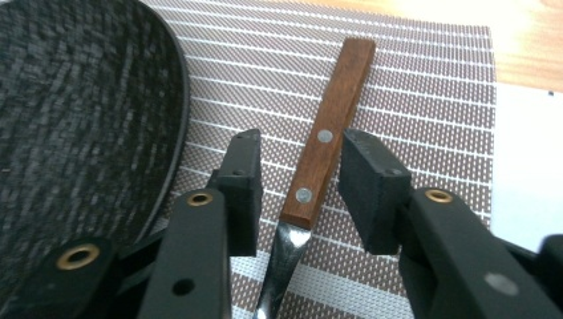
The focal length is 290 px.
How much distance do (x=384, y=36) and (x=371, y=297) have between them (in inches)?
5.16

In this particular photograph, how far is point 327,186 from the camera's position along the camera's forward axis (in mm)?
115

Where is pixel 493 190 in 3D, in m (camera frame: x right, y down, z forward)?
(0.084, 0.013, 0.114)

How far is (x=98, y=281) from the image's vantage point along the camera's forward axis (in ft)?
0.166

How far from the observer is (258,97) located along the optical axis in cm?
14.9

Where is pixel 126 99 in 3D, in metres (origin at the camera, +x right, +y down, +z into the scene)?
(-0.077, -0.030, 0.144)

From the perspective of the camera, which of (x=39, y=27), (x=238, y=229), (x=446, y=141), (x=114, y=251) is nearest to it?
(x=114, y=251)

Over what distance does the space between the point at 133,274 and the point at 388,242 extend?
65 mm

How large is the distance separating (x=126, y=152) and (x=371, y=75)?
0.123 m

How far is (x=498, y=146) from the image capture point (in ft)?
0.395

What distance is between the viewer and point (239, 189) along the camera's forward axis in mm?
74

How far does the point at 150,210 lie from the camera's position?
0.106 metres

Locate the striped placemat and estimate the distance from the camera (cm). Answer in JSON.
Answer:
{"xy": [425, 73], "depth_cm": 14.1}

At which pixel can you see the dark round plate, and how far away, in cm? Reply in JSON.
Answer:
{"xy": [73, 113], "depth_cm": 15.1}

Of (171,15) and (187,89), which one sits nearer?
(187,89)

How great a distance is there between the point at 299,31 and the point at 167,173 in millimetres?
112

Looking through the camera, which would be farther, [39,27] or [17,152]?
[39,27]

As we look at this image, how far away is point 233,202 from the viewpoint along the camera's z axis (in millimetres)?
75

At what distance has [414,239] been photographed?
0.226 feet
